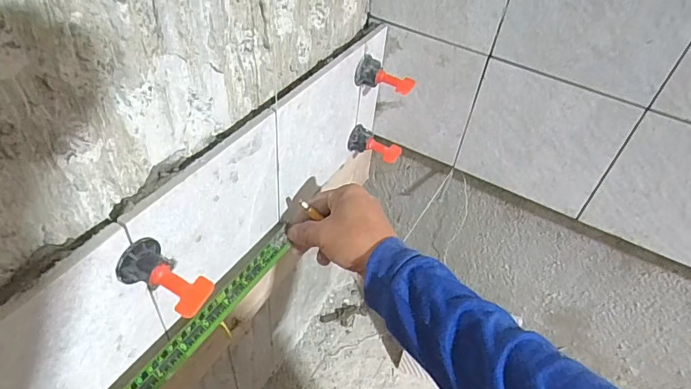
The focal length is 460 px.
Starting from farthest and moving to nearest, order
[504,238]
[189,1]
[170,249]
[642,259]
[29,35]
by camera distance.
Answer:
[504,238]
[642,259]
[170,249]
[189,1]
[29,35]

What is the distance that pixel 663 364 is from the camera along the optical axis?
0.609 metres

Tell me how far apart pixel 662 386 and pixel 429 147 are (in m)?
0.465

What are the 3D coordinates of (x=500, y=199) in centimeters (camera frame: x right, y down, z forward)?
(19.8, 0.7, 58.8)

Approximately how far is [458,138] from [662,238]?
0.236 m

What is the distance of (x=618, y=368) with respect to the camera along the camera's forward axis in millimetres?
652

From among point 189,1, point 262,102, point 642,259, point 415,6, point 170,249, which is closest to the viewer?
point 189,1

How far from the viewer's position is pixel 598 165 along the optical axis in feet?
1.544

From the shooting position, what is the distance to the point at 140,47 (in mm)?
261

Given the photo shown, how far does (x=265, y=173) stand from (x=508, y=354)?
23.7cm

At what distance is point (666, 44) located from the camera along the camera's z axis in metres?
0.380

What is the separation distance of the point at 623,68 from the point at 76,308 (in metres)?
0.461

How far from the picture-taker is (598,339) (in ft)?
2.116

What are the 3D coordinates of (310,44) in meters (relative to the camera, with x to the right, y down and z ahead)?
(-0.032, -0.138, 0.425)

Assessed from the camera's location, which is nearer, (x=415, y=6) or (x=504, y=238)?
(x=415, y=6)

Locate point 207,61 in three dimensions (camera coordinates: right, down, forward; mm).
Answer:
(-94, -90, 314)

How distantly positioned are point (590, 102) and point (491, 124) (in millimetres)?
101

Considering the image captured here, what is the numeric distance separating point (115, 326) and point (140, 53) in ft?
0.587

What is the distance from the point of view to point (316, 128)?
45.2 centimetres

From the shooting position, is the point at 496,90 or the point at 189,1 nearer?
the point at 189,1

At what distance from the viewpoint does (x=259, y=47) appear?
361 mm

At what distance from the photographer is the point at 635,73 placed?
1.325 ft
